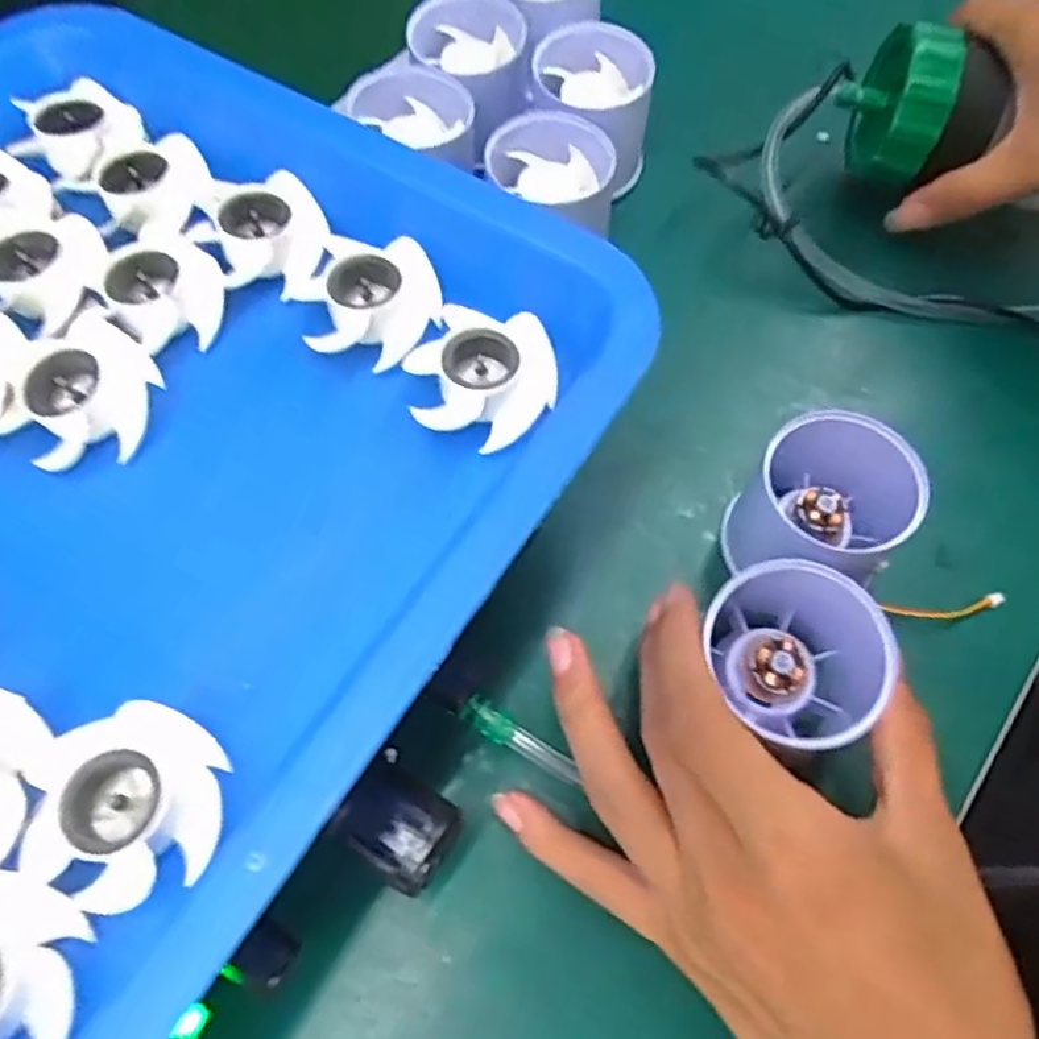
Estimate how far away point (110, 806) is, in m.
0.18
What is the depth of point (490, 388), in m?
0.23
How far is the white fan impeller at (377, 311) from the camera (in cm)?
25.8
